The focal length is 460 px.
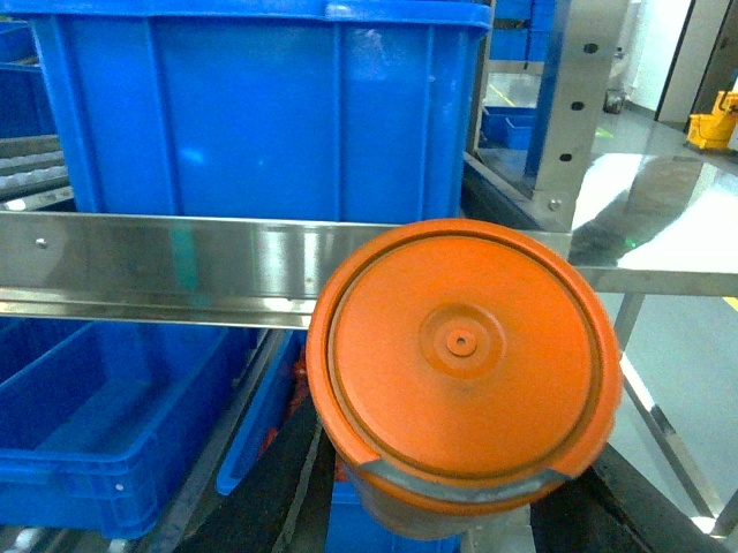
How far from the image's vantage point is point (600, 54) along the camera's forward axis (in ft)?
1.365

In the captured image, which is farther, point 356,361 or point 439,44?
point 439,44

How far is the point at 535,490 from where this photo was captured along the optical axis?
61 mm

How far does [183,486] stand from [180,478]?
19 mm

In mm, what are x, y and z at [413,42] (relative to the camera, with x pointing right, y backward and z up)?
(24, -316, 168)

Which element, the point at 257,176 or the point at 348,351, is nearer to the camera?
the point at 348,351

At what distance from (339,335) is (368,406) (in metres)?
0.011

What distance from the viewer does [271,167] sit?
1.166 ft

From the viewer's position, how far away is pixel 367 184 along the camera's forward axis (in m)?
0.358

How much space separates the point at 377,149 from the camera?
0.347 metres

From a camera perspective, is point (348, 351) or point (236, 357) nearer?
point (348, 351)

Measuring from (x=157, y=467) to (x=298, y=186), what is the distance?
0.593 meters

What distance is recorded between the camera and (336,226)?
331mm

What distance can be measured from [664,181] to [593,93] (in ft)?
2.069

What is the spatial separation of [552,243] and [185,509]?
2.334 ft

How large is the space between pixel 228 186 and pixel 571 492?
0.342 meters

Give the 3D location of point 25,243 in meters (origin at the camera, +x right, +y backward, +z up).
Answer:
(-0.280, -0.367, 0.035)

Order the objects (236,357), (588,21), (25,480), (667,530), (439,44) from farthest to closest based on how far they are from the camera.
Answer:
(236,357) > (25,480) > (588,21) > (439,44) > (667,530)

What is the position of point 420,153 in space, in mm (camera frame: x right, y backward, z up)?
(32, -346, 100)

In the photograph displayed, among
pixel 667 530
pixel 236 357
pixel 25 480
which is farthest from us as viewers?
pixel 236 357

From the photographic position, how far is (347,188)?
1.182ft

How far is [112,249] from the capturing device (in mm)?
360

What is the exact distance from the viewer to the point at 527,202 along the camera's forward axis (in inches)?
18.96
